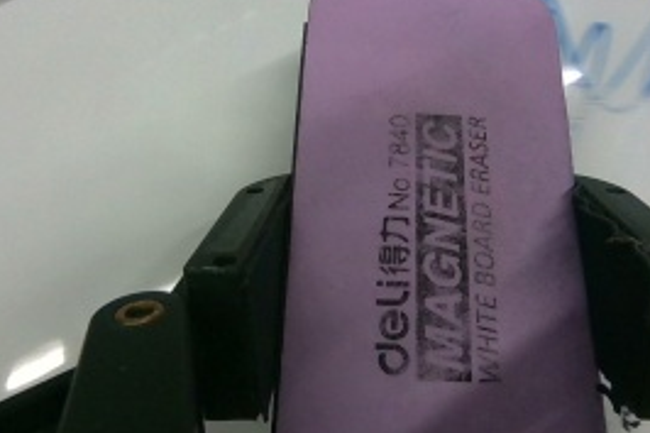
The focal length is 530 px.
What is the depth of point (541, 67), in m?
0.096
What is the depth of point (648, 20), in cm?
14.2
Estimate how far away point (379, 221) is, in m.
0.084
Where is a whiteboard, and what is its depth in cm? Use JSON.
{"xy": [72, 125], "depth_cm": 13.7}
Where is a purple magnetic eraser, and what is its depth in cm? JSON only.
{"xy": [438, 397], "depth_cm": 7.6}
